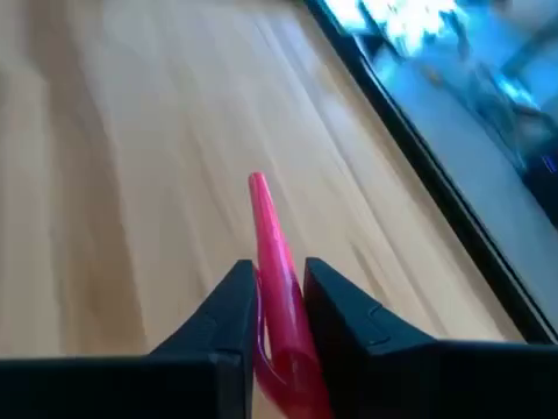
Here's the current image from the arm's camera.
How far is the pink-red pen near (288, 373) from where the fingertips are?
3.3 cm in a straight line.
